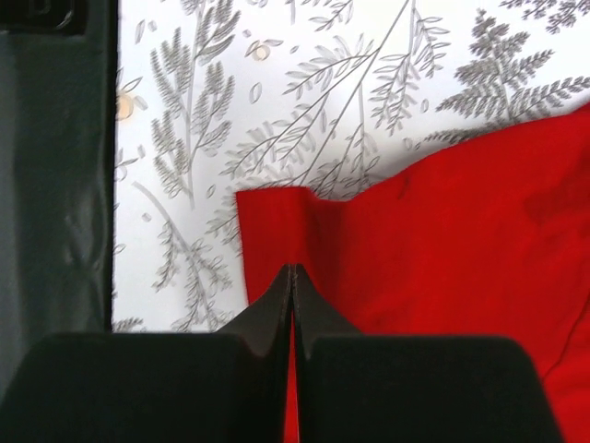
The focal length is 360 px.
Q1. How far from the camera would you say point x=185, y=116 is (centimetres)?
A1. 16.0 cm

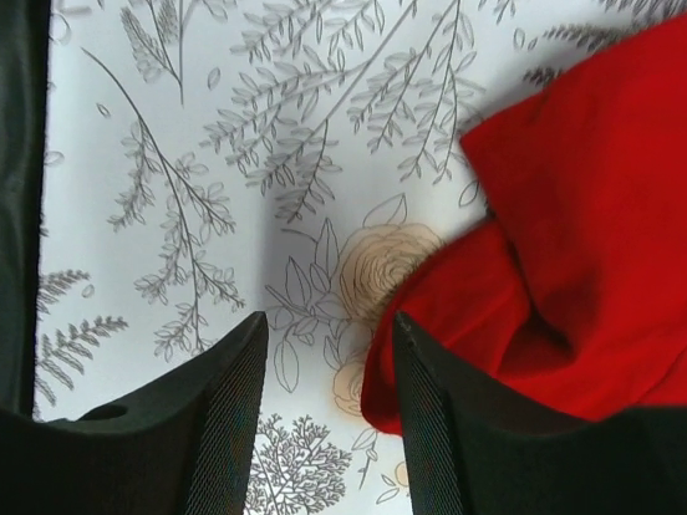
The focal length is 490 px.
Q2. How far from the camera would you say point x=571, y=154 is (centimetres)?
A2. 13.7 cm

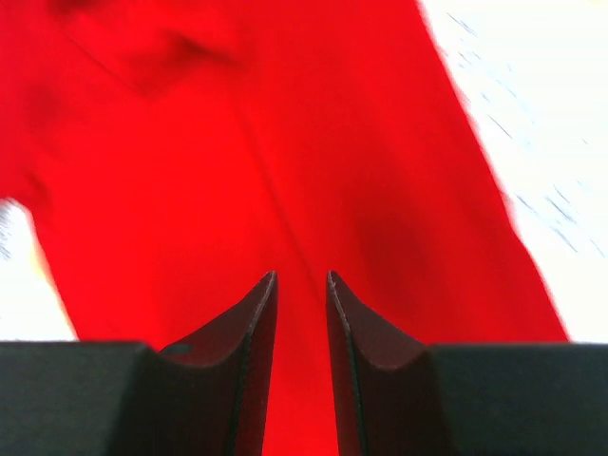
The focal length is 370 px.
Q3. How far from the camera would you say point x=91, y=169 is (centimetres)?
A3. 27.4 cm

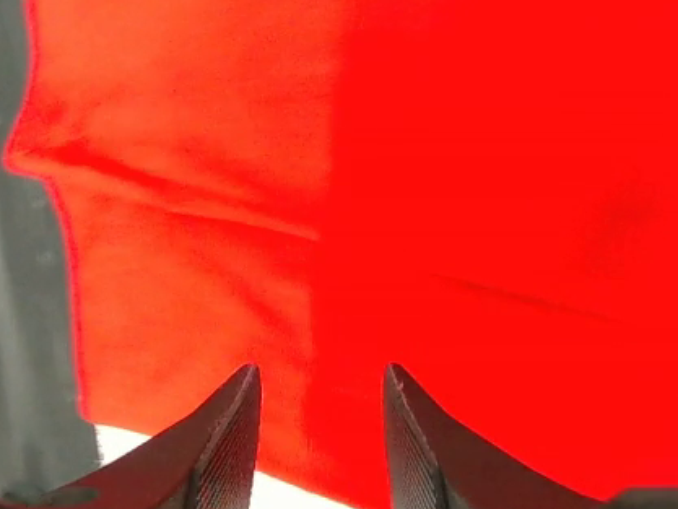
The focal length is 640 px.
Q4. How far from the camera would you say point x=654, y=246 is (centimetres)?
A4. 14.3 cm

